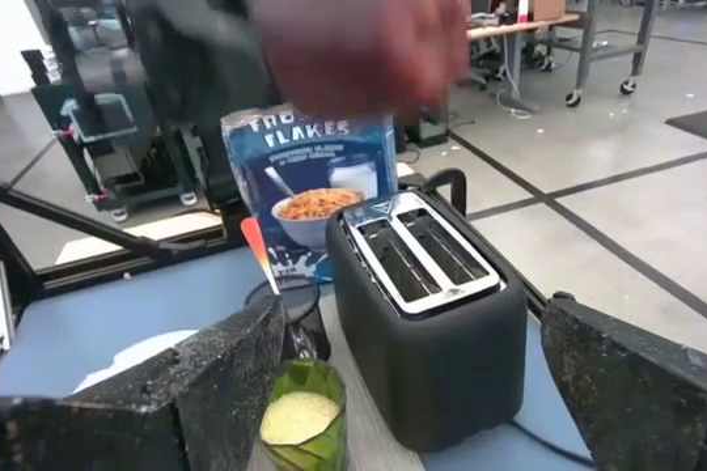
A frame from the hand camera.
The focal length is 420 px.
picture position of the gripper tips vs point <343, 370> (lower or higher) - Higher.
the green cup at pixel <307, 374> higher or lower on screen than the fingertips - Lower.
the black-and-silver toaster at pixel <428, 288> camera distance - 35.5 cm.
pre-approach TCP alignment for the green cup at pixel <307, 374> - Left 6.8 cm, then down 20.6 cm.
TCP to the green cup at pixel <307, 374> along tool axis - 23.2 cm.
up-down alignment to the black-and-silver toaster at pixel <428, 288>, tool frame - Down 10.9 cm.
